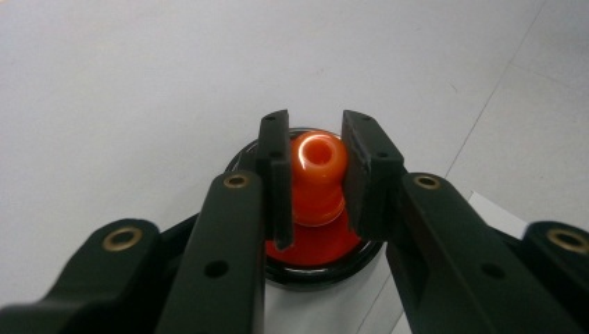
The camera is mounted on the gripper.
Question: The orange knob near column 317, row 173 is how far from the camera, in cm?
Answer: approx. 9.5 cm

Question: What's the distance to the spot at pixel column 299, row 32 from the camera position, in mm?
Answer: approx. 196 mm

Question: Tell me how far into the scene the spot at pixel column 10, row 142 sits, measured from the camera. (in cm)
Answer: approx. 14.3 cm

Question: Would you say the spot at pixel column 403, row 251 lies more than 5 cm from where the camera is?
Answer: yes

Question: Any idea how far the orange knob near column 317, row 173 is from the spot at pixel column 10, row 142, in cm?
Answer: approx. 15.1 cm

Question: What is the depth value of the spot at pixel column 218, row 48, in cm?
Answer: approx. 18.5 cm

